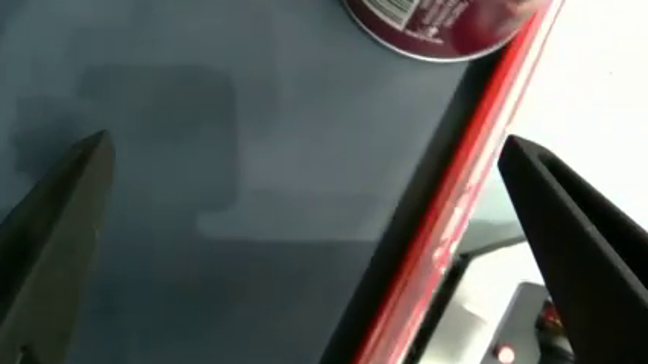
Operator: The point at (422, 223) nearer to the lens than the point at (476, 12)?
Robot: No.
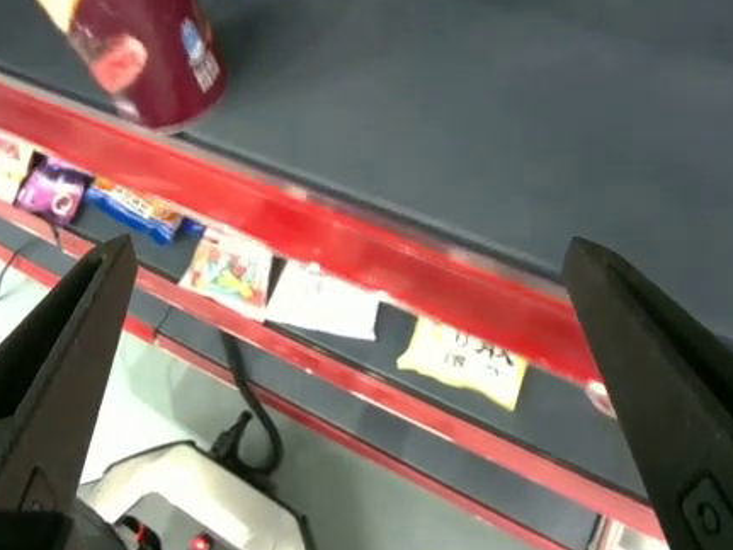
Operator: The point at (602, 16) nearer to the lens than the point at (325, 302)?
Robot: Yes.
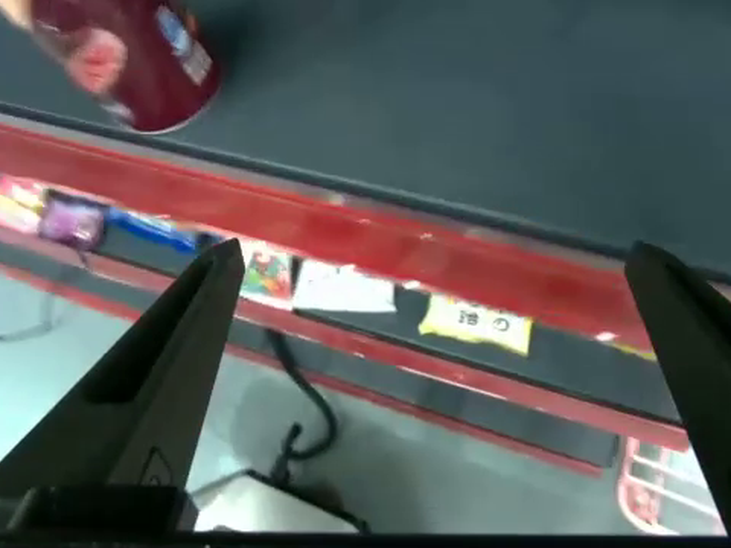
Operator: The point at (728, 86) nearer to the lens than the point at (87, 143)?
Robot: Yes.
